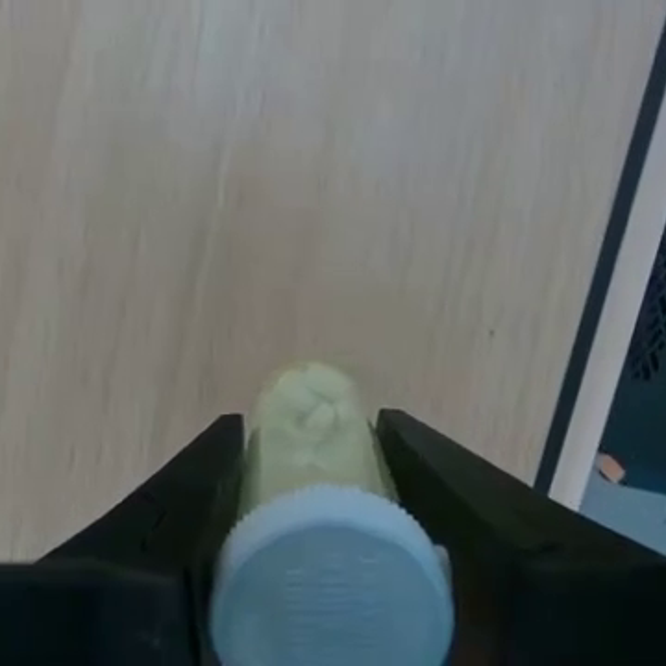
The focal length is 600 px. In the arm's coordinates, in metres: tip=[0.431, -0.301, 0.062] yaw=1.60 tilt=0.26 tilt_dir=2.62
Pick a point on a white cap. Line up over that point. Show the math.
White cap: at (332, 598)
Where the gripper would land: (310, 437)
Offset right in the image ~ -0.009 m (measured in the arm's xy plane; from this camera angle, the point appears right of the landing spot)
Offset up in the image ~ -0.002 m
Image right, in the arm's axes = (cos(yaw), sin(yaw)) = (cos(1.60), sin(1.60)) = (-0.029, 1.000)
Image up, in the arm's axes = (-sin(yaw), cos(yaw)) = (-1.000, -0.029)
Move = offset right * image right + offset up * image up = -0.009 * (-0.029, 1.000) + (-0.002) * (-1.000, -0.029) = (0.002, -0.009) m
Goal = tip + move = (0.431, -0.301) + (0.002, -0.009) = (0.433, -0.310) m
Distance to move = sqrt(0.002**2 + (-0.009)**2) = 0.009 m
Already lined up (within 0.02 m)? 0.009 < 0.02, so yes
